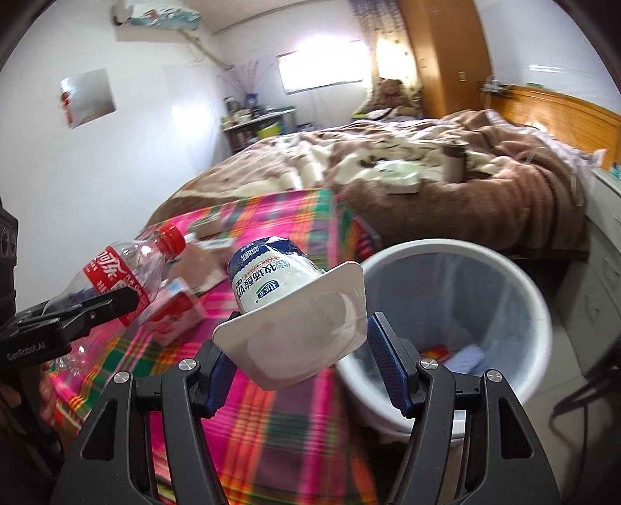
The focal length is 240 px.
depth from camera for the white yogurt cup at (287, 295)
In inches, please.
~3.1in
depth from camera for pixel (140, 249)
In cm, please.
~15.0cm
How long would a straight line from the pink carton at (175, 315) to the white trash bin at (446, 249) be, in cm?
~34.1cm
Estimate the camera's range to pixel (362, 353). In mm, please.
~227mm
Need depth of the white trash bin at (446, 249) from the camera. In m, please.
~0.271m
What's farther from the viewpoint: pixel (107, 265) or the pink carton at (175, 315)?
the pink carton at (175, 315)
